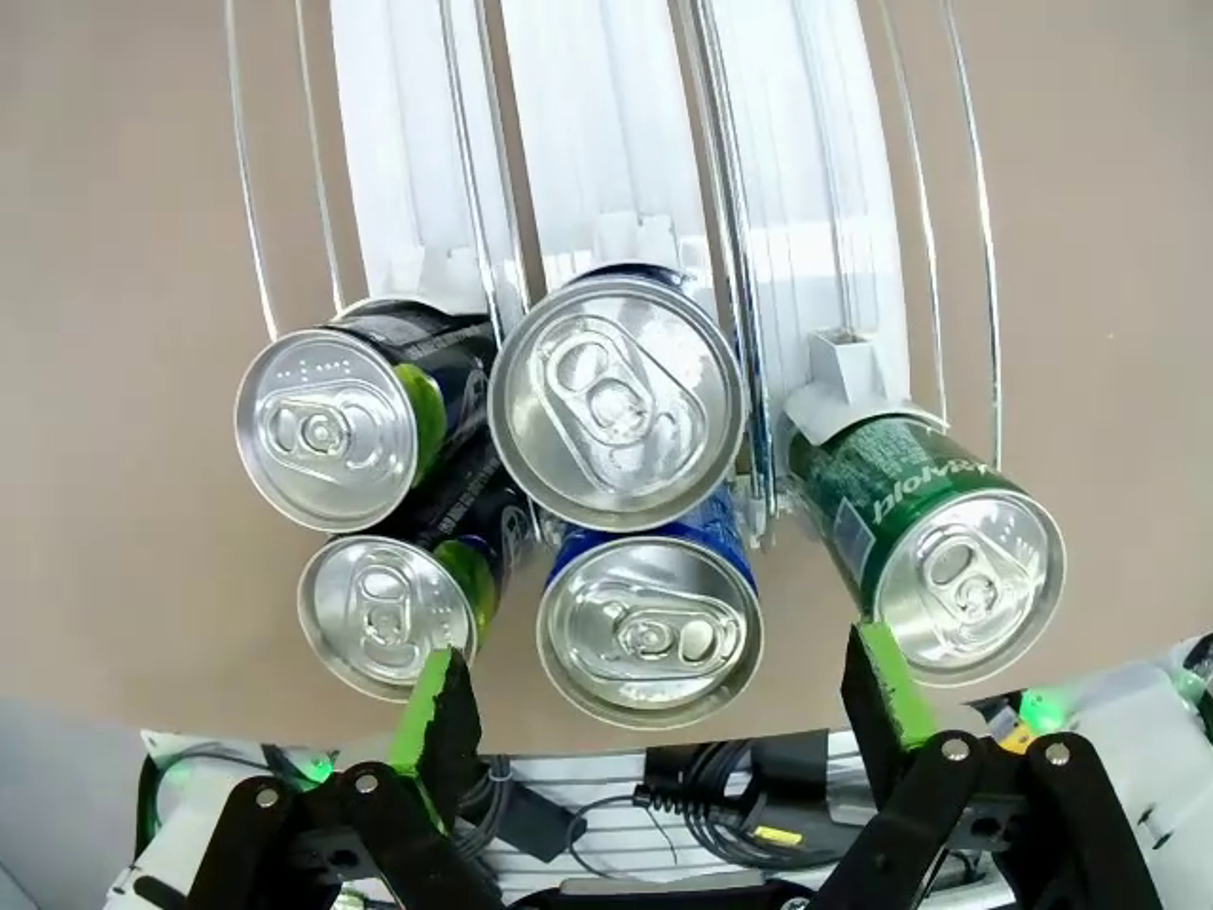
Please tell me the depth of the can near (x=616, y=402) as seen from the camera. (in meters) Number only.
0.135
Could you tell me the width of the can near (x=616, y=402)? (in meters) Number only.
0.051
